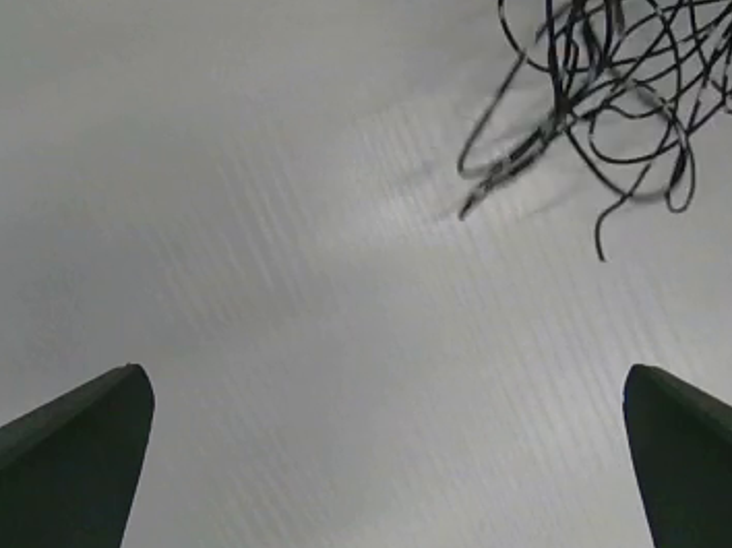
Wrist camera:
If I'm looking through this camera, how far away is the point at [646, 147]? 0.266 m
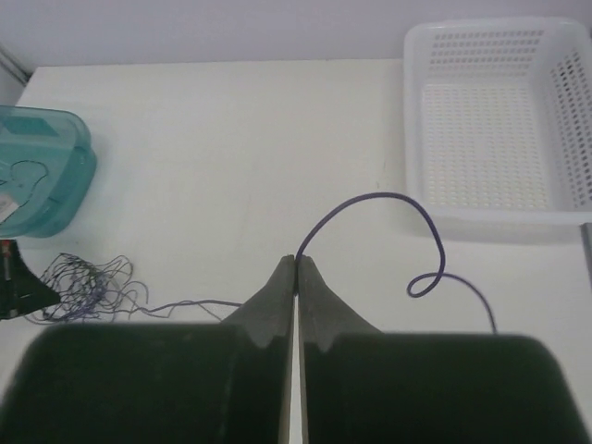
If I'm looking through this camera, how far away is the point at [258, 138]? 0.686 m
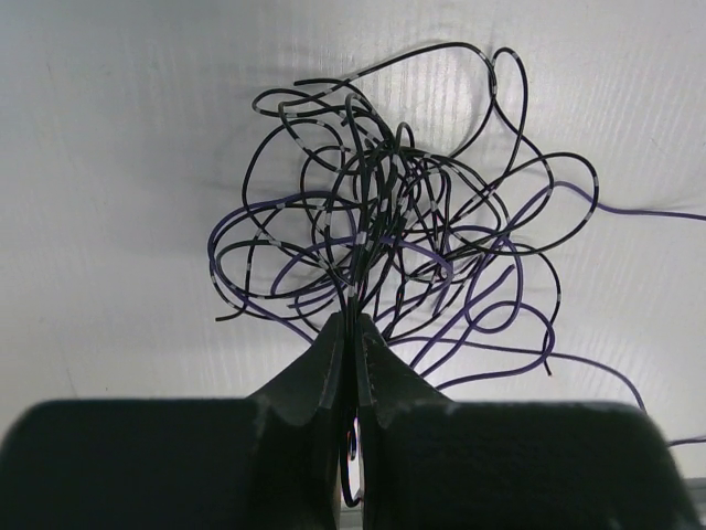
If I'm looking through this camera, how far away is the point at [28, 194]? 0.164 m
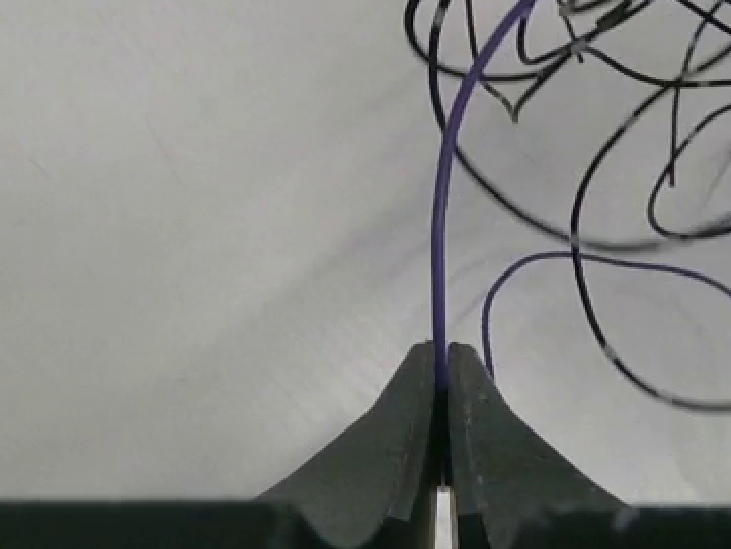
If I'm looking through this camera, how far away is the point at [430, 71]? 0.262 m
